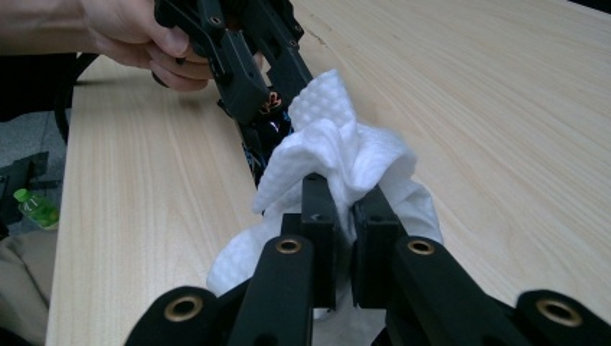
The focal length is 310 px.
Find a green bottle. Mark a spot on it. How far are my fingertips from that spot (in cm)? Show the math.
Where the fingertips would meet: pixel (330, 191), depth ≈ 11.2 cm
Green bottle: pixel (36, 208), depth ≈ 86.7 cm
Forward = object depth − fingertip depth = 86.7 − 11.2 = 75.5 cm
Right of the fingertips ≈ -75.8 cm
Down from the fingertips ≈ 9.2 cm
Distance = √(forward² + right² + down²) = √(75.5² + (-75.8)² + 9.2²) = 107.4 cm
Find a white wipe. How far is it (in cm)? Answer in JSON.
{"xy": [355, 153], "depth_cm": 9.6}
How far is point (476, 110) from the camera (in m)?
0.262
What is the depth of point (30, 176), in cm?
115.8
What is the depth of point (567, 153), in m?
0.223
